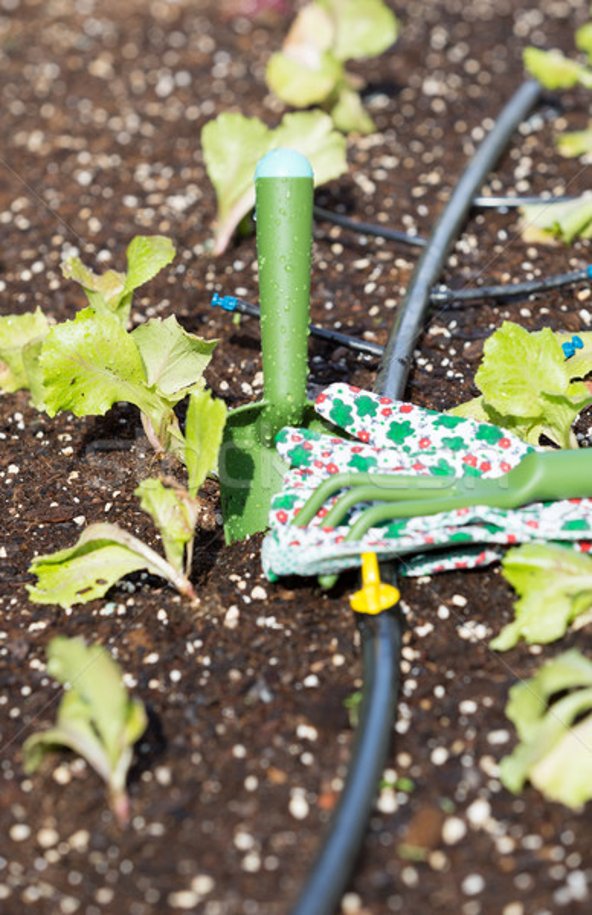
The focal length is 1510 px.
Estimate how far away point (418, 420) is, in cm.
78.4
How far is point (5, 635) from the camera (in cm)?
74.8
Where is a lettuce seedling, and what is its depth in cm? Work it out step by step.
Location: (125, 548)
Edge pixels: (63, 606), (225, 406)
Size in pixels = √((225 − 63)² + (606 − 406)²) = 257 px
Physical size ≈ 12.6 cm
Depth = focal length × physical size ÷ size in pixels = 1510 × 12.6 ÷ 257 = 74.0 cm
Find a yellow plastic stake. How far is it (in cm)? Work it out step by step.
Location: (373, 589)
Edge pixels: (370, 552), (376, 612)
Size in pixels = √((376 − 370)² + (612 − 552)²) = 60 px
Physical size ≈ 2.8 cm
Depth = focal length × physical size ÷ size in pixels = 1510 × 2.8 ÷ 60 = 70.5 cm
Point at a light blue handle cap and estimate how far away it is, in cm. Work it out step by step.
Location: (284, 165)
Edge pixels: (257, 165), (310, 165)
Size in pixels = 310 − 257 = 53 px
Physical size ≈ 2.6 cm
Depth = focal length × physical size ÷ size in pixels = 1510 × 2.6 ÷ 53 = 74.1 cm
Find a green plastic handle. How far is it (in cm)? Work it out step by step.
Location: (283, 284)
Edge pixels: (267, 443), (286, 150)
Size in pixels = √((286 − 267)² + (443 − 150)²) = 294 px
Physical size ≈ 14.6 cm
Depth = focal length × physical size ÷ size in pixels = 1510 × 14.6 ÷ 294 = 75.0 cm
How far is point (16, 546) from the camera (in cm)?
80.4
